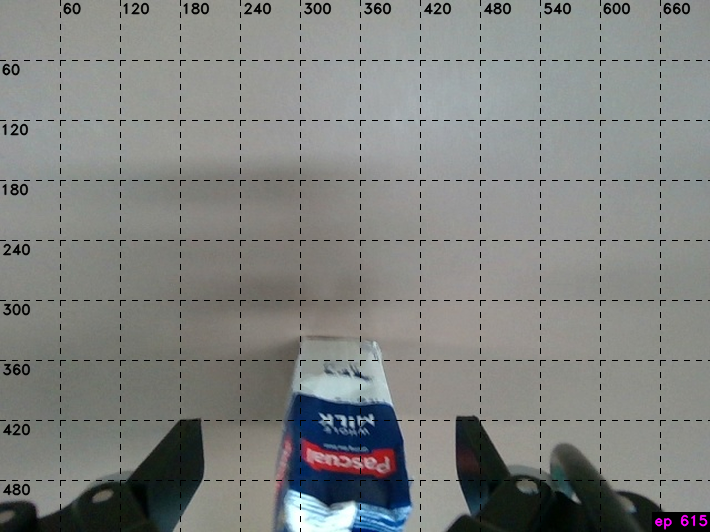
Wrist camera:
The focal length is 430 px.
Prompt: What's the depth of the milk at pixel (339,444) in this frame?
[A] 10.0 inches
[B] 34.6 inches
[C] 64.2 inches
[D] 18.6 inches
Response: A

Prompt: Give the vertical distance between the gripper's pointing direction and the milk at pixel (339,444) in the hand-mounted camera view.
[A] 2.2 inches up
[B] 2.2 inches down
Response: B

